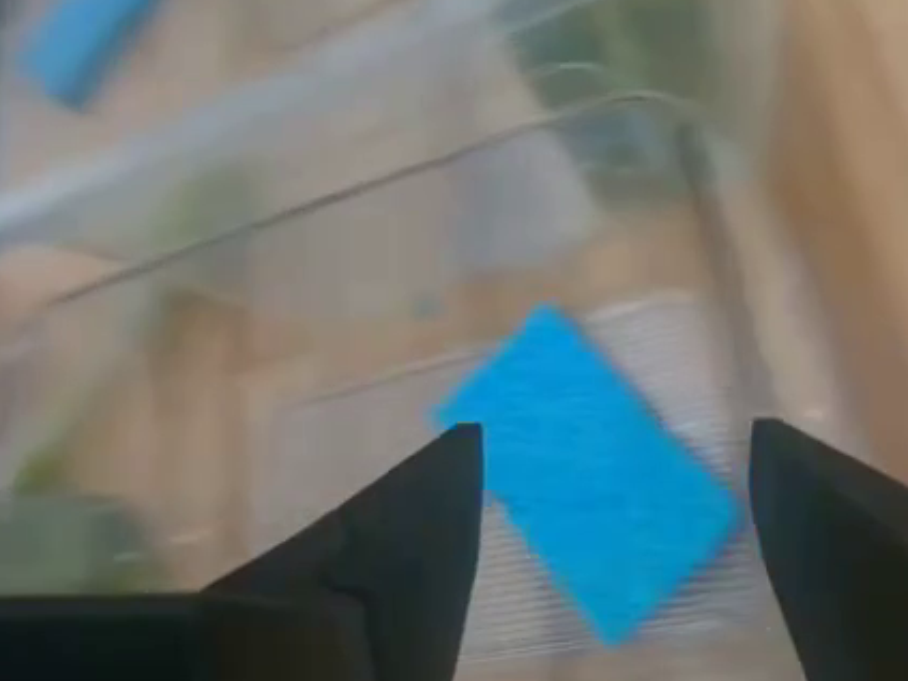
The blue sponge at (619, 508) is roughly 2.3 in across.
